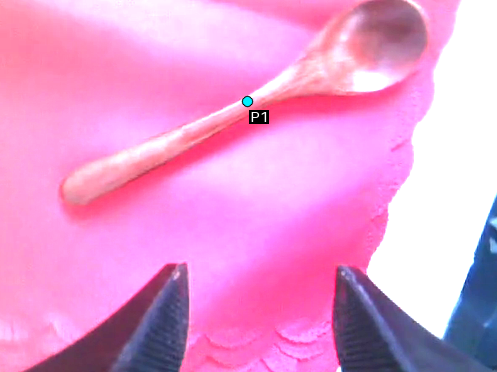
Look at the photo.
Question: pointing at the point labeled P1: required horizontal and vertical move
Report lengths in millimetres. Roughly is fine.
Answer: 8 mm to the left and 39 mm up

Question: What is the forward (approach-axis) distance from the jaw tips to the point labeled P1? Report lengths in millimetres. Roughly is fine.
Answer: 97 mm

